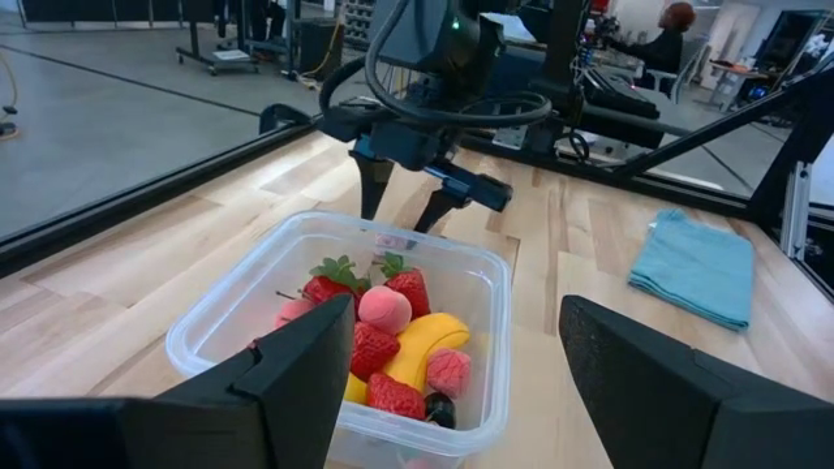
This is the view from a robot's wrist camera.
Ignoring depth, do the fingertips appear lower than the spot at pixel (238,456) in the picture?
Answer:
No.
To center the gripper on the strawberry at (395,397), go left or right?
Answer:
Easy: left.
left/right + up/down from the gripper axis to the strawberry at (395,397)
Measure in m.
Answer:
You'd move 0.025 metres left and 0.114 metres down.
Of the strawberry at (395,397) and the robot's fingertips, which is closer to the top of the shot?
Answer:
The robot's fingertips are nearer the top of the shot than the strawberry at (395,397).
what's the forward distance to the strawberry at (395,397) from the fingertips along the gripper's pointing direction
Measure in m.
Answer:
It's 0.101 metres.
